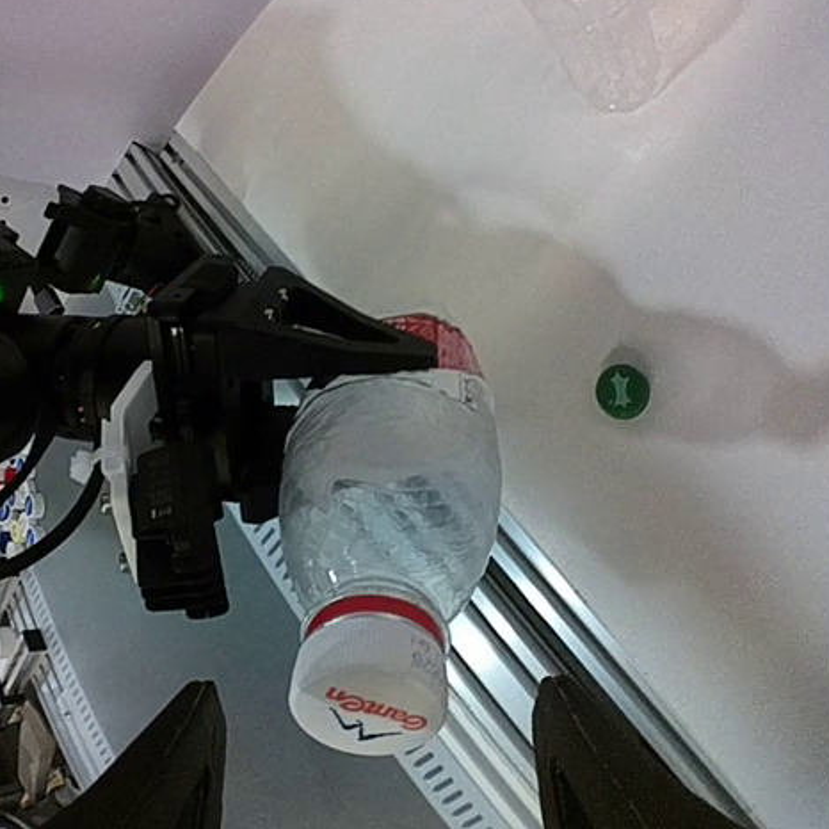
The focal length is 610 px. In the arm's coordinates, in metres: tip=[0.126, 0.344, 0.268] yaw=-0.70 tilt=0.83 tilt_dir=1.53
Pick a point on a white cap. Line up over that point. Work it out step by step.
White cap: at (386, 703)
Where the gripper would land: (378, 712)
Offset right in the image ≈ 0.002 m
Offset up in the image ≈ 0.001 m
Image right, in the arm's axes = (cos(yaw), sin(yaw)) = (cos(-0.70), sin(-0.70)) = (0.765, -0.644)
Image up, in the arm's axes = (-sin(yaw), cos(yaw)) = (0.644, 0.765)
Move = offset right * image right + offset up * image up = 0.002 * (0.765, -0.644) + 0.001 * (0.644, 0.765) = (0.002, -0.001) m
Target = tip + move = (0.126, 0.344) + (0.002, -0.001) = (0.128, 0.343) m
Length of the move = sqrt(0.002^2 + (-0.001)^2) = 0.002 m
Lined up already (within 0.02 m)? 0.002 < 0.02, so yes
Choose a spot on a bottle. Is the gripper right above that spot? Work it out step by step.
Bottle: at (394, 472)
Where the gripper would land: (378, 712)
Offset right in the image ≈ -0.034 m (measured parallel to the ground, though from here the point appears right of the landing spot)
Offset up in the image ≈ 0.046 m
Image right, in the arm's axes = (cos(yaw), sin(yaw)) = (cos(-0.70), sin(-0.70)) = (0.765, -0.644)
Image up, in the arm's axes = (-sin(yaw), cos(yaw)) = (0.644, 0.765)
Move = offset right * image right + offset up * image up = -0.034 * (0.765, -0.644) + 0.046 * (0.644, 0.765) = (0.004, 0.057) m
Target = tip + move = (0.126, 0.344) + (0.004, 0.057) = (0.130, 0.401) m
Length of the move = sqrt(0.004^2 + 0.057^2) = 0.057 m
Lined up (within 0.02 m)? 0.057 >= 0.02, so no
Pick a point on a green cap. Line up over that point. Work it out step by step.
Green cap: at (623, 385)
Where the gripper would land: (378, 712)
Offset right in the image ≈ 0.002 m
Offset up in the image ≈ 0.097 m
Image right, in the arm's axes = (cos(yaw), sin(yaw)) = (cos(-0.70), sin(-0.70)) = (0.765, -0.644)
Image up, in the arm's axes = (-sin(yaw), cos(yaw)) = (0.644, 0.765)
Move = offset right * image right + offset up * image up = 0.002 * (0.765, -0.644) + 0.097 * (0.644, 0.765) = (0.064, 0.073) m
Target = tip + move = (0.126, 0.344) + (0.064, 0.073) = (0.190, 0.417) m
Length of the move = sqrt(0.064^2 + 0.073^2) = 0.097 m
Lined up already (within 0.02 m)? 0.097 >= 0.02, so no
